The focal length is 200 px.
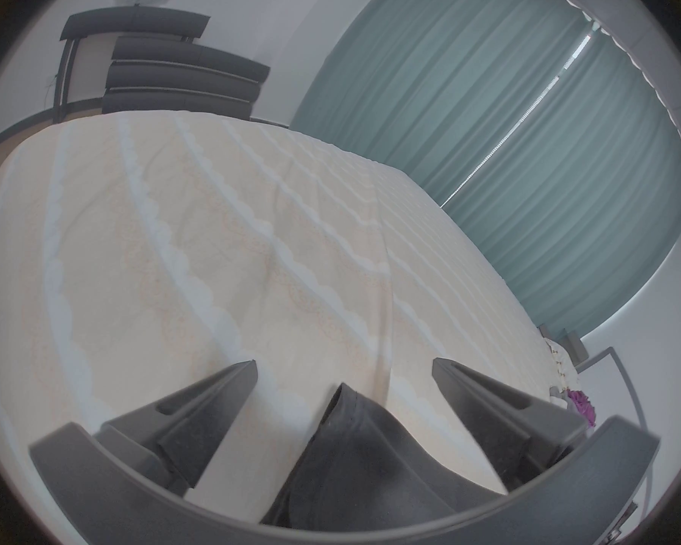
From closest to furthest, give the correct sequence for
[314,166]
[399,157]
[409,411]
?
1. [409,411]
2. [314,166]
3. [399,157]

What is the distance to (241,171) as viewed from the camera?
0.639 ft

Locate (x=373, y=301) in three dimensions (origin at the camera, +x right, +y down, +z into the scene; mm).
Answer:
(30, 27, 177)

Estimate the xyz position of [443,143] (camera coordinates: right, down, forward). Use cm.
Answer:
(73.7, -92.6, 113.9)

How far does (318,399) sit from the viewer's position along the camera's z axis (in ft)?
0.330

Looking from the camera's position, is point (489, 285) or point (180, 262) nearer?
point (180, 262)

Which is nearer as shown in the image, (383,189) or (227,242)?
(227,242)

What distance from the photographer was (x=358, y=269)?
0.646 ft

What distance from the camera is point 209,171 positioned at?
167mm

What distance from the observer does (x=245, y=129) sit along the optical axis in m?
0.270

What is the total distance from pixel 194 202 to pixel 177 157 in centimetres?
7.9

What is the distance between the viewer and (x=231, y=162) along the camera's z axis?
194 mm

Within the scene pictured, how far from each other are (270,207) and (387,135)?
5.254 feet

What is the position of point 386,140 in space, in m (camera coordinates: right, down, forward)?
(0.362, -1.051, 1.351)

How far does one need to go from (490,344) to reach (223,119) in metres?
0.611

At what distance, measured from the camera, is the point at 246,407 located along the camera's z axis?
7.9 cm

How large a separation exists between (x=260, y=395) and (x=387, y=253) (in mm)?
215

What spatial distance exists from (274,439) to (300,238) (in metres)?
0.155

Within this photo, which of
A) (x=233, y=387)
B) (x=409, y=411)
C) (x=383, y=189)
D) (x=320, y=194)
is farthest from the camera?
(x=383, y=189)

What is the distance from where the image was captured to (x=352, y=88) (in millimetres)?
1340

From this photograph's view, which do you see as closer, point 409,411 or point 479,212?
point 409,411

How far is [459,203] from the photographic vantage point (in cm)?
122.0

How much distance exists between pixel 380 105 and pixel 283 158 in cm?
160.4
